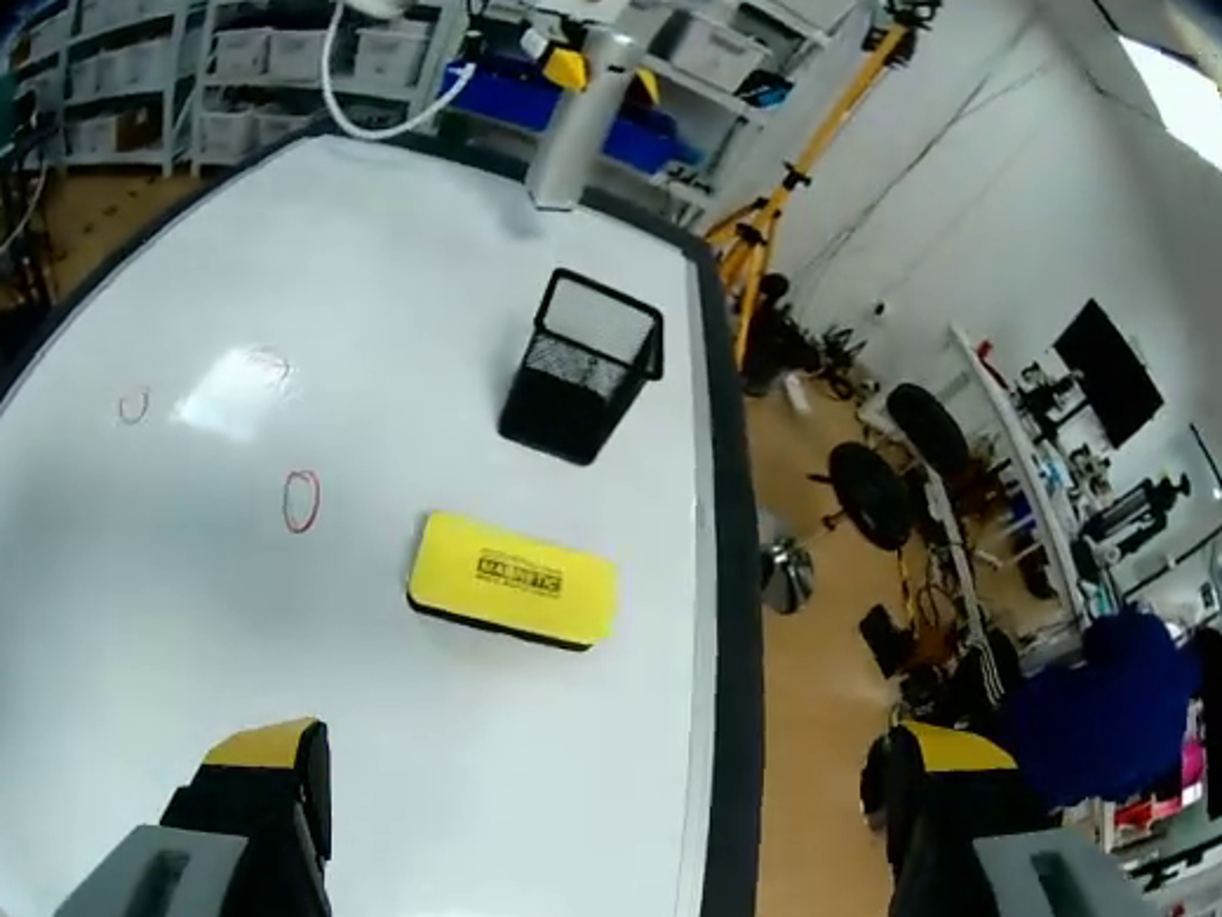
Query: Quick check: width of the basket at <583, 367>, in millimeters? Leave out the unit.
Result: 69
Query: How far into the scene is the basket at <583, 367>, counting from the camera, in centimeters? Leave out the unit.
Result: 27.2
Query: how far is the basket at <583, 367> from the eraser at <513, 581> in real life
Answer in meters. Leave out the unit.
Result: 0.124
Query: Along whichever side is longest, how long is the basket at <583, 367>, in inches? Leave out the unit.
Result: 4.7
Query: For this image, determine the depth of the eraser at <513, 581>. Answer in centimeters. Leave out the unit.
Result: 25.2
